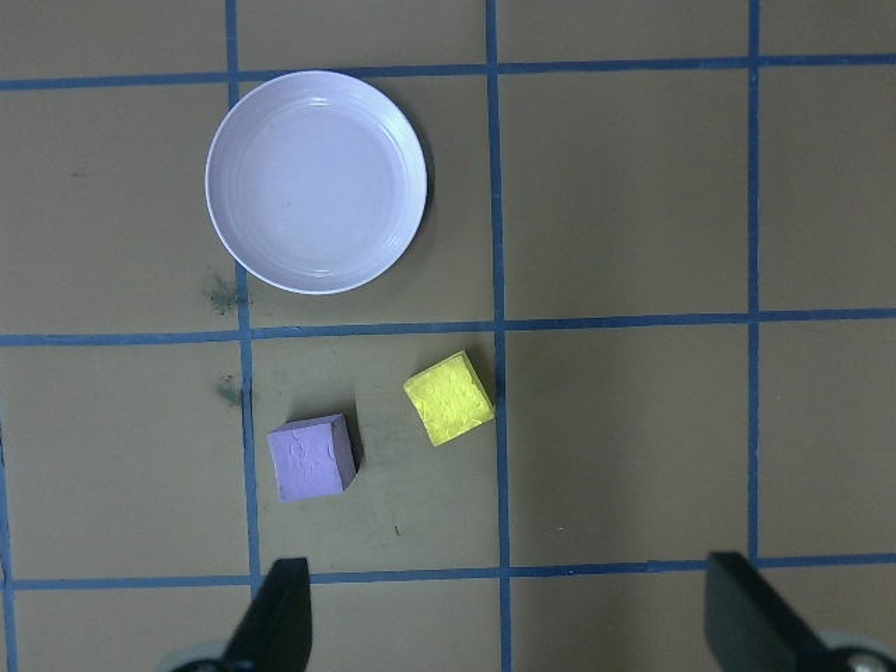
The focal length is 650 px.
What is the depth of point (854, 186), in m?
0.609
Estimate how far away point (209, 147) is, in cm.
60.6
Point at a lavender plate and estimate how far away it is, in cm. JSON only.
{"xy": [315, 182], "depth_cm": 60.4}
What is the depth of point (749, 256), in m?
0.612
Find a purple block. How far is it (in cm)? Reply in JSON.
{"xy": [310, 459], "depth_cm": 55.9}
